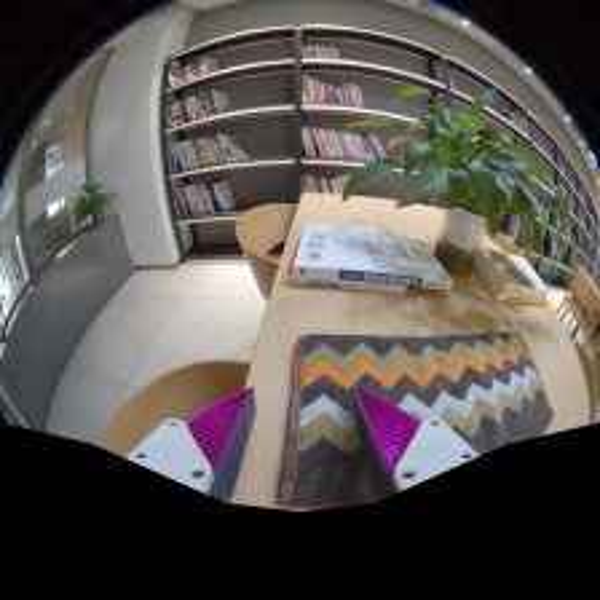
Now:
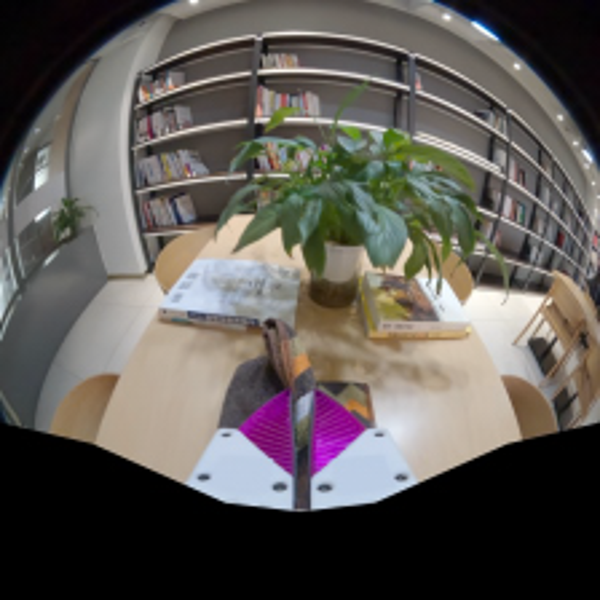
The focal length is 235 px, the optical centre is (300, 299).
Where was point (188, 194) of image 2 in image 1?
[226, 180]
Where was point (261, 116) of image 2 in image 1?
[306, 103]
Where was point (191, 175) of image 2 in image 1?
[232, 159]
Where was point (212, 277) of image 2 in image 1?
[344, 238]
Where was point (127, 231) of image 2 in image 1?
[158, 218]
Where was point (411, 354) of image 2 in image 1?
[524, 315]
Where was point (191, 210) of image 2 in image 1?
[229, 197]
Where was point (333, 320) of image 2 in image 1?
[466, 285]
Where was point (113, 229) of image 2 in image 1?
[143, 216]
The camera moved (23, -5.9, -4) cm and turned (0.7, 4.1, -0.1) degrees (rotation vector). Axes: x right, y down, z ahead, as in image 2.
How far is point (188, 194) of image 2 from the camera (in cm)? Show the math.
In image 1: (226, 180)
Lens distortion: too large to triangulate
Depth ≈ 172.3 cm
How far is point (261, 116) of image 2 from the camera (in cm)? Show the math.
In image 1: (306, 103)
Lens distortion: too large to triangulate
Depth ≈ 120.8 cm
